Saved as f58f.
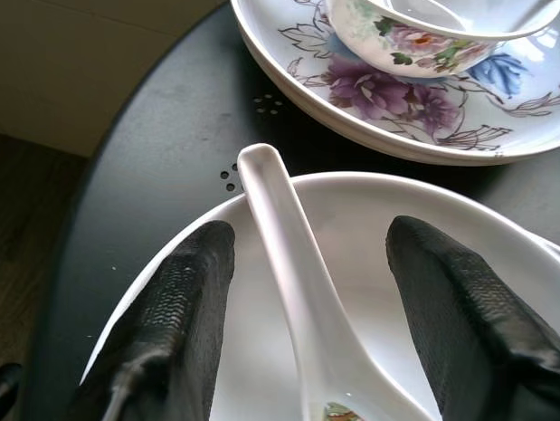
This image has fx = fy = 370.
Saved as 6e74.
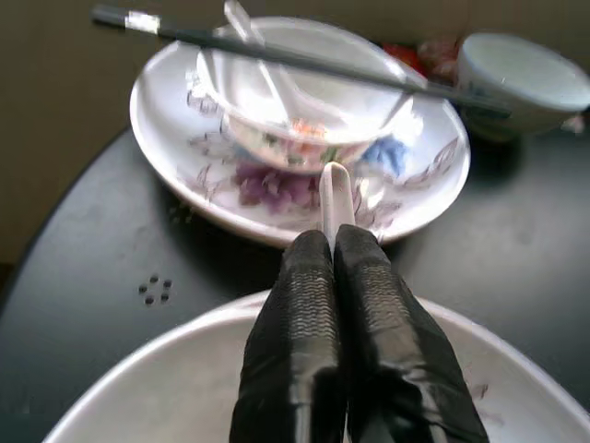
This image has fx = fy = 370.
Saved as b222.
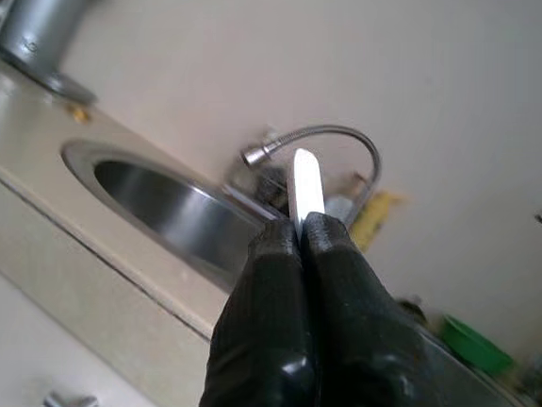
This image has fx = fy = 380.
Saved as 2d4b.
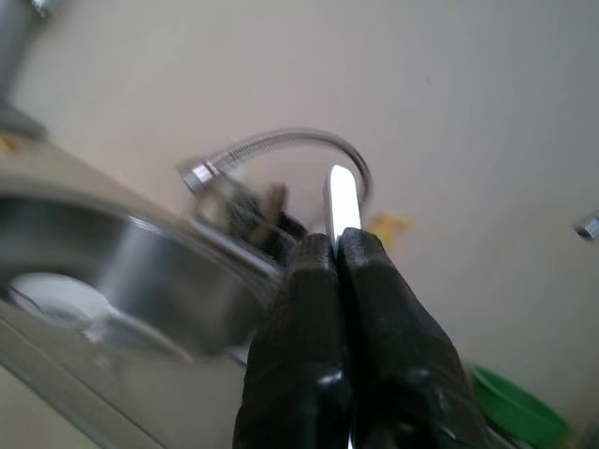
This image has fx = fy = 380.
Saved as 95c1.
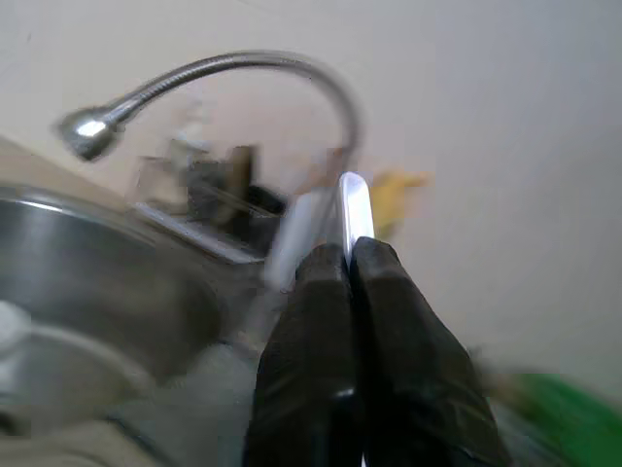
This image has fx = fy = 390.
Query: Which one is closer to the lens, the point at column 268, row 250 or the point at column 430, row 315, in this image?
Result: point at column 430, row 315
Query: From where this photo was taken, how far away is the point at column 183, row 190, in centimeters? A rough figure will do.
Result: 53
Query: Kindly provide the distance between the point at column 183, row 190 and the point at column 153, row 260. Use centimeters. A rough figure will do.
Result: 11
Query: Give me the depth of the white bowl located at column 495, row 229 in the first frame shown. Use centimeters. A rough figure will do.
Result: 14
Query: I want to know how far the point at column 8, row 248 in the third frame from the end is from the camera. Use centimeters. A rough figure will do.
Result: 32
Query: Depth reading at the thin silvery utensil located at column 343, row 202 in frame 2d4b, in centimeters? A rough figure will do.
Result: 11
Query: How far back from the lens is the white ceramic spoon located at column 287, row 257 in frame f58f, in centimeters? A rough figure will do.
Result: 11
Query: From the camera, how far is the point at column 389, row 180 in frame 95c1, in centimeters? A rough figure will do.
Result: 48
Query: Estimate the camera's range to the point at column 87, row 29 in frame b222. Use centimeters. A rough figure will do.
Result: 94
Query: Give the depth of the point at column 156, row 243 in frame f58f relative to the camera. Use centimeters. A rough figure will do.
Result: 15
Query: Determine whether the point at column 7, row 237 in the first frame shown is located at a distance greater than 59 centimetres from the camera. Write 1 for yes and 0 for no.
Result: 1
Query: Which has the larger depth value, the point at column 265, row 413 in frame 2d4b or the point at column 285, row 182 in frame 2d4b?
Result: point at column 285, row 182 in frame 2d4b
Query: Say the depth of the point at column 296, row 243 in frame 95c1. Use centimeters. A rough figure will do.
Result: 47
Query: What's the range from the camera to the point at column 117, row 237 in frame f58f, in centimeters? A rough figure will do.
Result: 15
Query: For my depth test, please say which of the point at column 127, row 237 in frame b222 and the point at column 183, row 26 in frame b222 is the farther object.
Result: point at column 183, row 26 in frame b222
